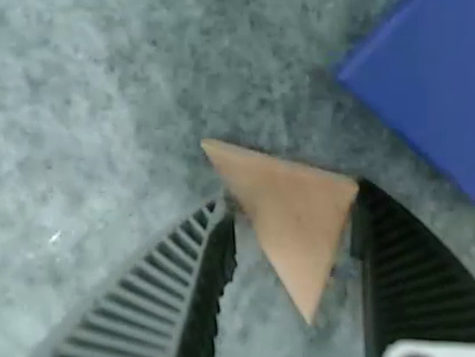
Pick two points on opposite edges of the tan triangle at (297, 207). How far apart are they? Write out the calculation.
Physical size ≈ 2.5 cm
Endpoints: (255, 232), (349, 177)
Size in pixels = √((349 - 255)² + (232 - 177)²) = 109 px
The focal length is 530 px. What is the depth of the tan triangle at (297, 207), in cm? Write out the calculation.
Distance = focal length × physical size / size in pixels = 530 × 2.5 / 109 = 12.2 cm
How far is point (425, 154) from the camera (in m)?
0.11
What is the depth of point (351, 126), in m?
0.12
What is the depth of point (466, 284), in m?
0.09
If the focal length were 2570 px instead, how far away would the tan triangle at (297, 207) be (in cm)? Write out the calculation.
Distance = focal length × physical size / size in pixels = 2570 × 2.5 / 109 = 58.9 cm
